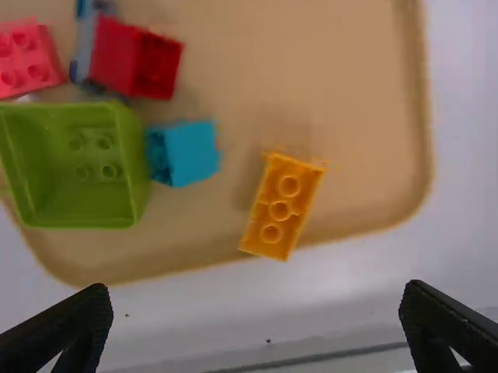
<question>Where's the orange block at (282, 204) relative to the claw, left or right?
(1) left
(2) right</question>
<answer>2</answer>
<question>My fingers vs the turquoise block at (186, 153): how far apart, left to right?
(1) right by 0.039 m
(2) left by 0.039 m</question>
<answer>2</answer>
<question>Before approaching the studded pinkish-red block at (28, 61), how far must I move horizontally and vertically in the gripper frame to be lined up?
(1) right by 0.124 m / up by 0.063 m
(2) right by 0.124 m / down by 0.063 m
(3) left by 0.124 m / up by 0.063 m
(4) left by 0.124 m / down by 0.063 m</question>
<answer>3</answer>
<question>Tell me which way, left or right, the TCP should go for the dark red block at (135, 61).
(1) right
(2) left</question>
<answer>2</answer>
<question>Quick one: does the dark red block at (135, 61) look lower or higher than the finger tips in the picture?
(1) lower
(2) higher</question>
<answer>2</answer>
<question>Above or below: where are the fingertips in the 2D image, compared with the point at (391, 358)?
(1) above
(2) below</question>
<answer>1</answer>
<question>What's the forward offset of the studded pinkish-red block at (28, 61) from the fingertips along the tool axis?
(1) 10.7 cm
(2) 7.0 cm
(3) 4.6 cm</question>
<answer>1</answer>
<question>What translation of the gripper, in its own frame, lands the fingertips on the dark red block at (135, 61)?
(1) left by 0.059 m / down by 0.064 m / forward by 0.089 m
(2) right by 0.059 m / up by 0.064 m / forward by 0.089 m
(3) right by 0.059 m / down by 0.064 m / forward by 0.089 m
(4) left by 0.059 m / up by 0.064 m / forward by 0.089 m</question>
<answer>4</answer>
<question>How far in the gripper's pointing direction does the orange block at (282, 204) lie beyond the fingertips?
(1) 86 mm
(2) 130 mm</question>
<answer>1</answer>
